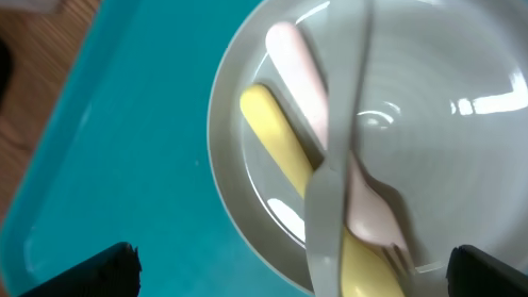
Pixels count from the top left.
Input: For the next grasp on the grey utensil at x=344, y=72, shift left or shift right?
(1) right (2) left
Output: 1
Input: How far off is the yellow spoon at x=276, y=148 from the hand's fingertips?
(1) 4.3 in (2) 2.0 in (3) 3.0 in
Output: 1
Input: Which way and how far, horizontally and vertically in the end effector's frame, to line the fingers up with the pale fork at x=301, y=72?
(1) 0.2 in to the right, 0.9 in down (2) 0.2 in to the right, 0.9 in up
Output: 2
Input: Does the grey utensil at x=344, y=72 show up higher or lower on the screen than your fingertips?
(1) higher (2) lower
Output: 1
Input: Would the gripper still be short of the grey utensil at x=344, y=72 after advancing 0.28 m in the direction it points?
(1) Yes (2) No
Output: 2
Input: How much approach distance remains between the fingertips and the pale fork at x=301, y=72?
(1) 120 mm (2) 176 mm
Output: 1
